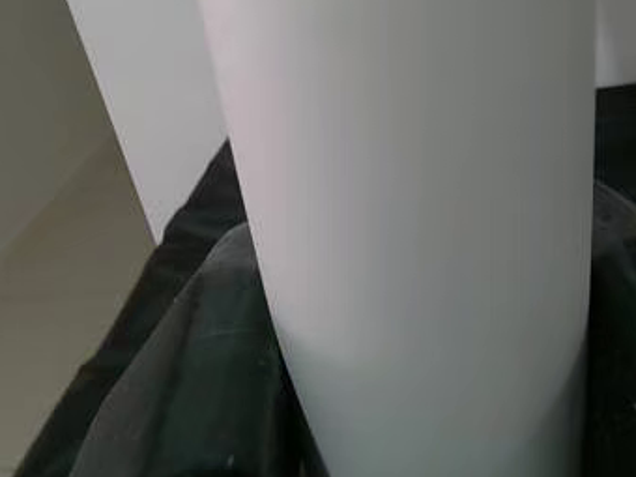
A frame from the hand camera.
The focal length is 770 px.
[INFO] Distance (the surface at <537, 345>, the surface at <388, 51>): 3 centimeters
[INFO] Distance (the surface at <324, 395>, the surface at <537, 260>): 2 centimeters
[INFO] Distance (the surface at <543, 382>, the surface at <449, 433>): 1 centimeter
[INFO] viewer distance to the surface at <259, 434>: 6 centimeters
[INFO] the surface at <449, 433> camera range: 6 centimeters
